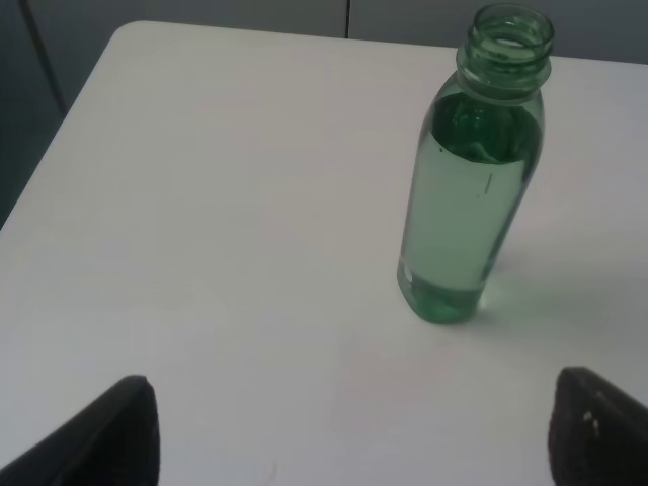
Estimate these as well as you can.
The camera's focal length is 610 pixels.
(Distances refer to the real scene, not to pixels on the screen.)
The straight-line distance between point column 39, row 310 and point column 254, row 470 is 18.7 cm.
The straight-line distance between point column 198, row 86 and point column 646, row 50 is 56.8 cm.
The straight-line distance between point column 197, row 150 and point column 328, row 84 is 15.2 cm.
Looking through the camera, point column 197, row 150 is about 53.5 cm away.
From the viewpoint of this photo, point column 328, row 84 is 60.3 cm away.
Relative to the camera, point column 646, row 50 sits at a depth of 78.3 cm.
Of the pair point column 254, row 470 and point column 254, row 44, the one farther out is point column 254, row 44.
Point column 198, row 86 appears at a camera distance of 59.1 cm.
